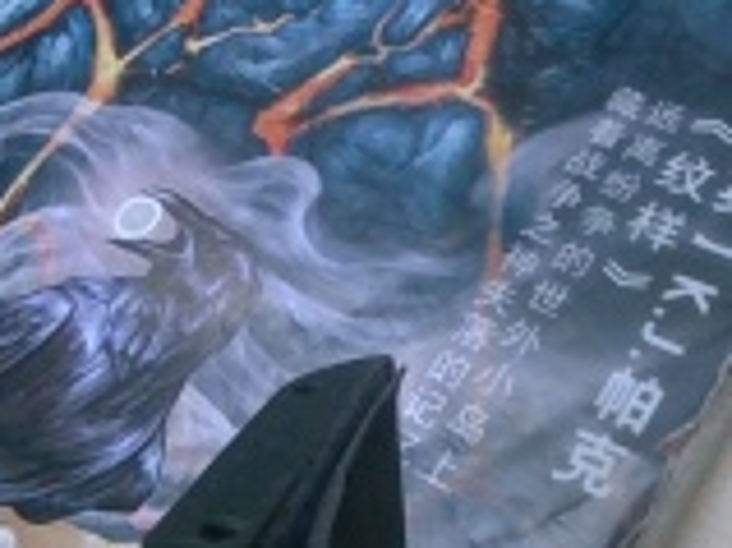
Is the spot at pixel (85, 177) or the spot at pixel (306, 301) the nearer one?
spot at pixel (306, 301)
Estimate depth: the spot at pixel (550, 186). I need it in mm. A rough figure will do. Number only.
147
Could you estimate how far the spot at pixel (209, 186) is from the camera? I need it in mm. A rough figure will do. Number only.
164
